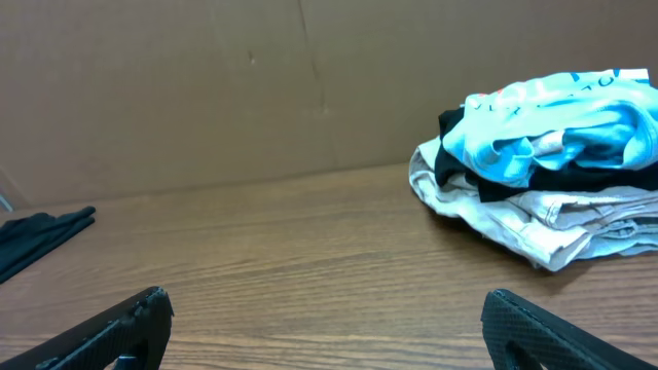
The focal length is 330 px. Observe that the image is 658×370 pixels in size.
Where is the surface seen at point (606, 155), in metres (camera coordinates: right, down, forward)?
(0.260, -0.026, 0.307)

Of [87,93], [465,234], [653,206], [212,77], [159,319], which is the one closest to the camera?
[159,319]

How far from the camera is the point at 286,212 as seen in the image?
548 mm

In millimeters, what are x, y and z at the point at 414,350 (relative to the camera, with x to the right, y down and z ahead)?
(75, 141, 280)

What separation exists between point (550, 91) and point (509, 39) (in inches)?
6.99

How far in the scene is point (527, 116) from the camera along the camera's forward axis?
34.2 cm

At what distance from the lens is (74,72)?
618 mm

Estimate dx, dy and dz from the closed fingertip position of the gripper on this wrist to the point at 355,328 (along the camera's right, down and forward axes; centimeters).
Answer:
(2.8, 10.1, 21.9)

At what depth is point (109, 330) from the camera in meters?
0.069

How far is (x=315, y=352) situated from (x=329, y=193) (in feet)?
1.005

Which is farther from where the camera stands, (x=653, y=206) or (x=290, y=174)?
(x=290, y=174)

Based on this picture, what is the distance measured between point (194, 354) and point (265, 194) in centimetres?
33.3

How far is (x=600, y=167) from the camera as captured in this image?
1.019ft

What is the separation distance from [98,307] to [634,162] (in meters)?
0.597

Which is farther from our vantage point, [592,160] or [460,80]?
[460,80]

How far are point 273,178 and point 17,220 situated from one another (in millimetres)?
546

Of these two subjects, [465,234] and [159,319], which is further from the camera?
[465,234]

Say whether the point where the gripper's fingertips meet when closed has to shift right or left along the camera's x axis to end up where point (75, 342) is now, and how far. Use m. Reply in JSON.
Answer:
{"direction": "left", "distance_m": 0.047}

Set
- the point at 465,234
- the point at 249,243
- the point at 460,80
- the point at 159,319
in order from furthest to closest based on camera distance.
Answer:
the point at 460,80 → the point at 249,243 → the point at 465,234 → the point at 159,319

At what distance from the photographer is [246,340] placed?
0.326 meters

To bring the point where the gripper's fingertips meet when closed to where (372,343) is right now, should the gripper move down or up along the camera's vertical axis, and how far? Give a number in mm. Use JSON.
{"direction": "down", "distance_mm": 107}

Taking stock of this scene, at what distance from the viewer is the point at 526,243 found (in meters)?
0.303

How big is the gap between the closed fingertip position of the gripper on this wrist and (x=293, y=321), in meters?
0.265

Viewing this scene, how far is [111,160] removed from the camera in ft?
2.353

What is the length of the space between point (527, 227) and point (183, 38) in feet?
1.867

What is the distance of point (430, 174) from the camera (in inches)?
17.87

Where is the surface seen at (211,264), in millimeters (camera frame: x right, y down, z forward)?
(-157, 110, 454)
